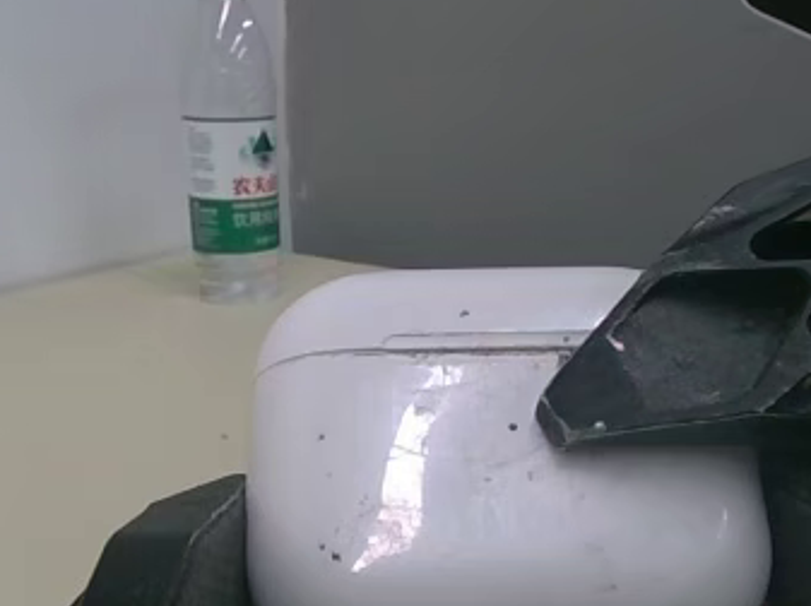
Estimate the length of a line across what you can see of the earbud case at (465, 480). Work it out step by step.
Physical size ≈ 4.9 cm
Edges: (245, 484), (757, 475)
Size in pixels = √((757 - 245)² + (484 - 475)²) = 512 px
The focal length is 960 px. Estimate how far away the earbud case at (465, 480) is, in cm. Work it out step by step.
Depth = focal length × physical size / size in pixels = 960 × 4.9 / 512 = 9.2 cm
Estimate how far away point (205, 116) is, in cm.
63.1
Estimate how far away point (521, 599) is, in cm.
8.5
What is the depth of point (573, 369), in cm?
9.0
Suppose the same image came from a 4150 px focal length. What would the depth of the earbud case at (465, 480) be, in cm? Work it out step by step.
Depth = focal length × physical size / size in pixels = 4150 × 4.9 / 512 = 39.7 cm
